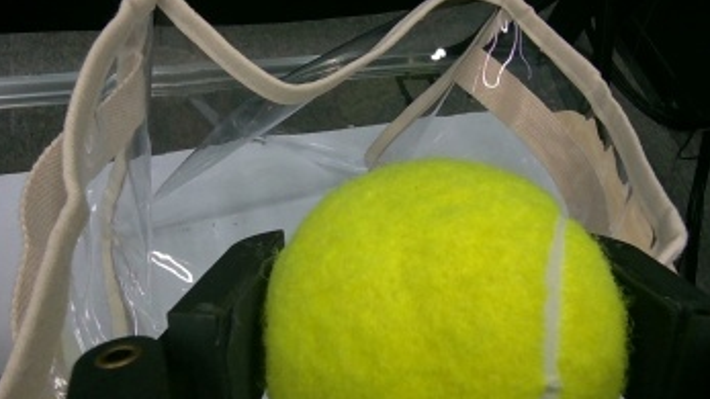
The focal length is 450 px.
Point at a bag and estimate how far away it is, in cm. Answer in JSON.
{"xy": [500, 97], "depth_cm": 27.2}
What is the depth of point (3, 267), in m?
0.294
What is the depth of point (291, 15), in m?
1.128
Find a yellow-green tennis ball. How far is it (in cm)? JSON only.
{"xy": [445, 332], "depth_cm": 6.0}
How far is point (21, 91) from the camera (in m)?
1.071
